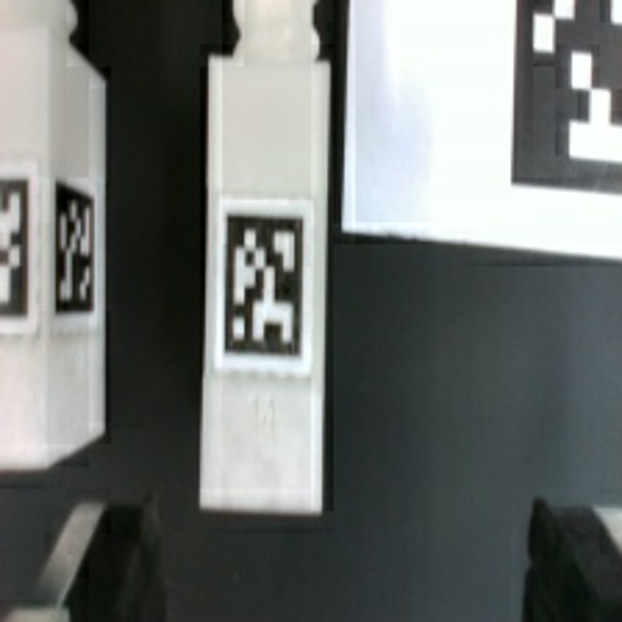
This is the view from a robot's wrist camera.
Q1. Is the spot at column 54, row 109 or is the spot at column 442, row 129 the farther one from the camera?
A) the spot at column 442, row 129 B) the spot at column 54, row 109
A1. A

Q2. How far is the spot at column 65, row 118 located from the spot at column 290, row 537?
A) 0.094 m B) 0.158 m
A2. A

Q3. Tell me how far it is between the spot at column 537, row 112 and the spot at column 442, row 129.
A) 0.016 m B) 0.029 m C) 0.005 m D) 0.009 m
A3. B

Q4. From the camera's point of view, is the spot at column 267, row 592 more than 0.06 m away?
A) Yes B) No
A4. A

